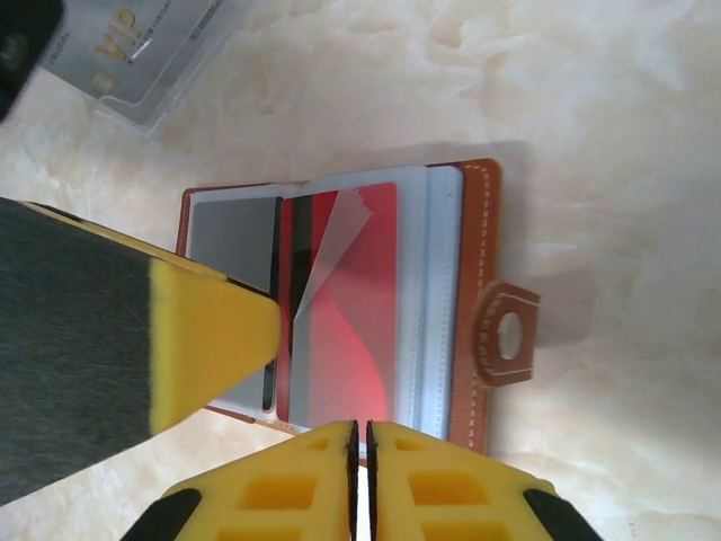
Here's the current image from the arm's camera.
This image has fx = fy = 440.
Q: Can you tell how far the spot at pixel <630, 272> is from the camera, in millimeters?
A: 123 millimeters
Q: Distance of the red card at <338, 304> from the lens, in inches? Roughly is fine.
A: 6 inches
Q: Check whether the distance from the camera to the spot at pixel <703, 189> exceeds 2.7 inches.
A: Yes
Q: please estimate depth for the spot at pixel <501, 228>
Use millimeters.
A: 143 millimeters
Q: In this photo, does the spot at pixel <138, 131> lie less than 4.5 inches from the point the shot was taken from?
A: No
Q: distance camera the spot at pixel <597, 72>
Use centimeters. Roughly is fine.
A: 13 centimeters
